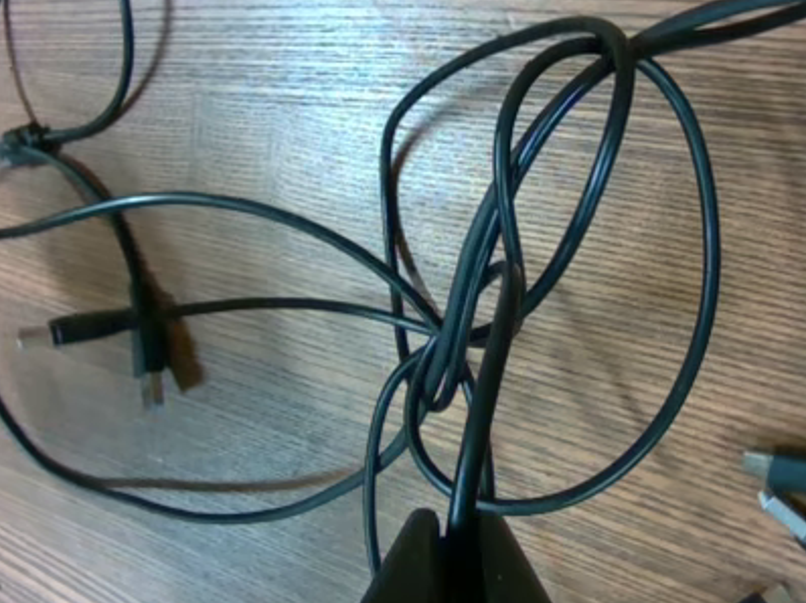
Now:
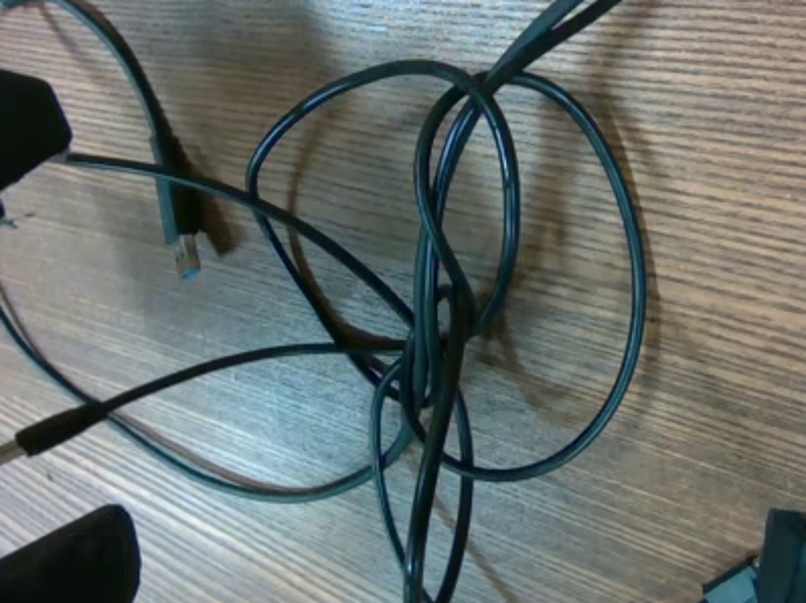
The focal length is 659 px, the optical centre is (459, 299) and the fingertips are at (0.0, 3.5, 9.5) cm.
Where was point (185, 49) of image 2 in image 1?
[167, 213]
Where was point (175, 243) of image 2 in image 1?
[142, 377]
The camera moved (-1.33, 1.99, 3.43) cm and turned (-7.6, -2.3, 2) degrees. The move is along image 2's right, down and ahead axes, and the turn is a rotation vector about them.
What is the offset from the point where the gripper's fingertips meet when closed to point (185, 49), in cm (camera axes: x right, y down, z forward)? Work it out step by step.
Match in image 1: (167, 213)
Lens distortion: small
With the camera's turn undone = (167, 213) rotated by (7.6, 2.3, -2) degrees = (187, 134)
Parallax in y = 134 - 49 = 85 px
Pixels from centre = 134 - 299 = -165 px
Depth = (focal length * move down - pixels from centre * move ahead) / parallax = (659 * 1.99 - (-165) * 3.43) / 85 = (1311.41 - (-565.95)) / 85 = 1877.36 / 85 = 22.1 cm
Right of the camera: about -9.3 cm
Down from the camera: about -8.5 cm
From the fingertips = (right, down, depth) - fingertips = (-9.3, -8.5, 22.1) - (0.0, 3.5, 9.5) = (-9.3, -12.0, 12.6) cm
Is that point where the fingertips would close? no
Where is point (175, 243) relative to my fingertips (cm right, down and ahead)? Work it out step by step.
Match in image 1: (142, 377)
Lens distortion: small
With the camera's turn undone = (142, 377) rotated by (7.6, 2.3, -2) degrees = (178, 299)
Parallax in y = 299 - 243 = 56 px
Pixels from centre = 299 - 299 = 0 px
Depth = (focal length * move down - pixels from centre * move ahead) / parallax = (659 * 1.99 - 0 * 3.43) / 56 = (1311.41 - 0) / 56 = 1311.41 / 56 = 23.4 cm
Right of the camera = (x - centre x) * depth / focal length = (175 - 459) * 23.4 / 659 = -10.1 cm
Down from the camera = (y - centre y) * depth / focal length = (243 - 299) * 23.4 / 659 = -2.0 cm
From the fingertips = (right, down, depth) - fingertips = (-10.1, -2.0, 23.4) - (0.0, 3.5, 9.5) = (-10.1, -5.5, 13.9) cm
Is that point where the fingertips would close? no
